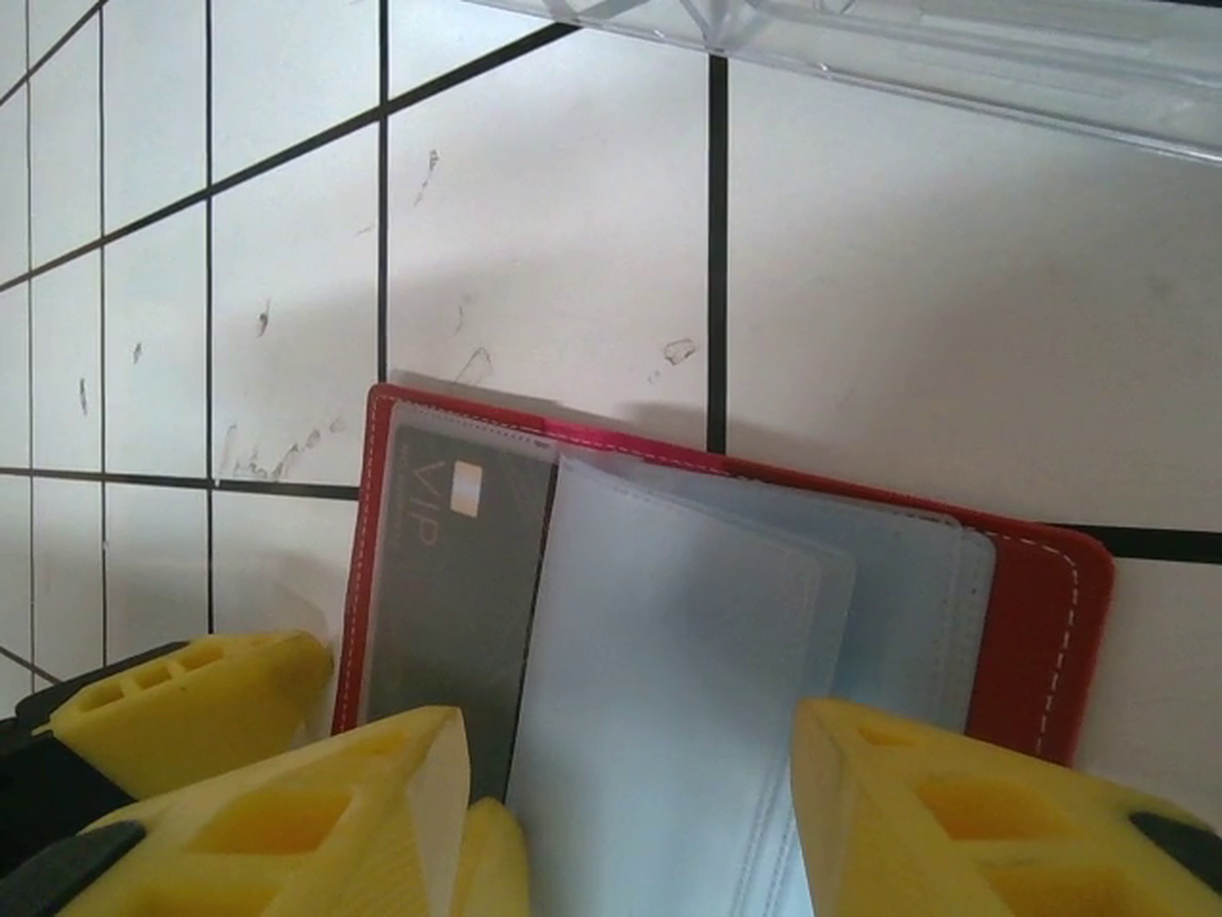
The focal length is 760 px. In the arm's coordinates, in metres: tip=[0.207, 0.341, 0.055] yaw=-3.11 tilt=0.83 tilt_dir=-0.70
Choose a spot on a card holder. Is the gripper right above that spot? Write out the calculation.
Card holder: at (680, 619)
Where the gripper would land: (766, 688)
Error right in the picture ≈ -0.016 m
Error up in the picture ≈ 0.010 m
Picture right, in the arm's axes = (cos(yaw), sin(yaw)) = (cos(-3.11), sin(-3.11)) = (-1.000, -0.032)
Picture up, in the arm's axes = (-sin(yaw), cos(yaw)) = (0.032, -1.000)
Move = error right × picture right + error up × picture up = -0.016 × (-1.000, -0.032) + 0.010 × (0.032, -1.000) = (0.016, -0.009) m
New position = tip + move = (0.207, 0.341) + (0.016, -0.009) = (0.223, 0.332) m
Distance to move = √(0.016² + (-0.009)²) = 0.018 m
Lined up (within 0.02 m)? 0.018 < 0.02, so yes
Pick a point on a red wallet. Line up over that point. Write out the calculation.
Red wallet: at (1051, 597)
Where the gripper would land: (766, 688)
Error right in the picture ≈ 0.040 m
Error up in the picture ≈ 0.016 m
Picture right, in the arm's axes = (cos(yaw), sin(yaw)) = (cos(-3.11), sin(-3.11)) = (-1.000, -0.032)
Picture up, in the arm's axes = (-sin(yaw), cos(yaw)) = (0.032, -1.000)
Move = error right × picture right + error up × picture up = 0.040 × (-1.000, -0.032) + 0.016 × (0.032, -1.000) = (-0.039, -0.017) m
New position = tip + move = (0.207, 0.341) + (-0.039, -0.017) = (0.168, 0.324) m
Distance to move = √((-0.039)² + (-0.017)²) = 0.043 m
Already lined up (within 0.02 m)? 0.043 ≥ 0.02, so no
